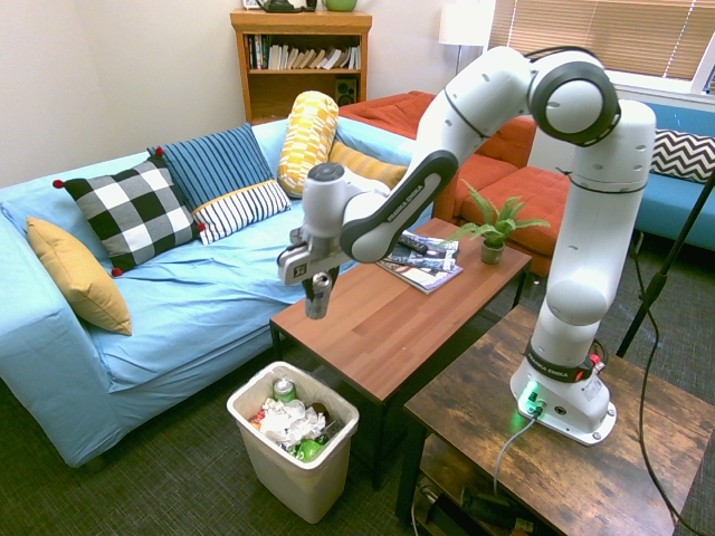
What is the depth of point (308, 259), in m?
0.951
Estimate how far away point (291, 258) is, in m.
0.920
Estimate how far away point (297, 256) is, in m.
0.921
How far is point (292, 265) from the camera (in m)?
0.927
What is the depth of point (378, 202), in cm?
83.5
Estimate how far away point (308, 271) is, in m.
0.974
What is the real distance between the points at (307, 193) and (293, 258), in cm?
14.4
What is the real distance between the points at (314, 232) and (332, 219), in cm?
5.3
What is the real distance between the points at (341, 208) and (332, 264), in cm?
18.0
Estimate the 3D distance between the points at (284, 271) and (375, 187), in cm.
26.8
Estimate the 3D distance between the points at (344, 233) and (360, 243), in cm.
3.5
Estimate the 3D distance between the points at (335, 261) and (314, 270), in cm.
5.5
